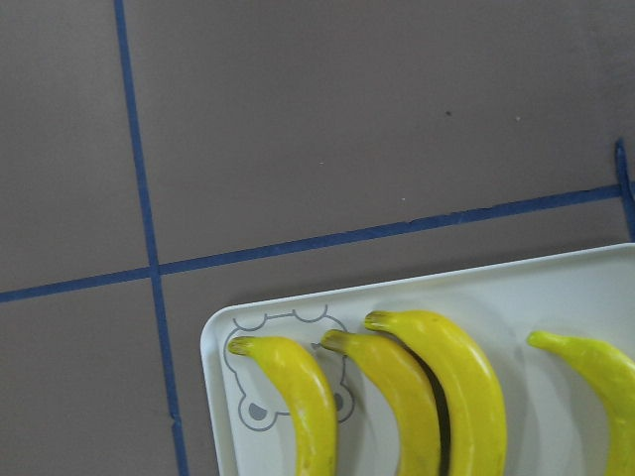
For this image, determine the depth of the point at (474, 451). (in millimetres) ~336 mm
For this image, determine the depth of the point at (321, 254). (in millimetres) ~399 mm
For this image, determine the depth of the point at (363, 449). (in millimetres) ~384 mm
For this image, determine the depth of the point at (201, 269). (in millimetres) ~420 mm
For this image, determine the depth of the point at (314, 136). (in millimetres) ~406 mm
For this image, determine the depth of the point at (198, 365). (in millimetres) ~416 mm
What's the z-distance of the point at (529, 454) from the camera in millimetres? ~359 mm
